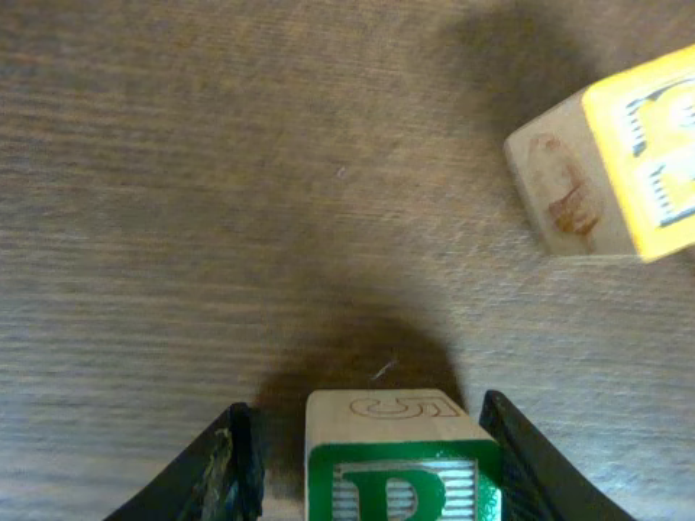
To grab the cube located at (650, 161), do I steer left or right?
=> Going by the photo, right.
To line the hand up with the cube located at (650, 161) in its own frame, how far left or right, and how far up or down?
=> Move the gripper 0.050 meters to the right and 0.053 meters up.
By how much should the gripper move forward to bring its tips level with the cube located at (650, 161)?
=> 0.006 meters more.
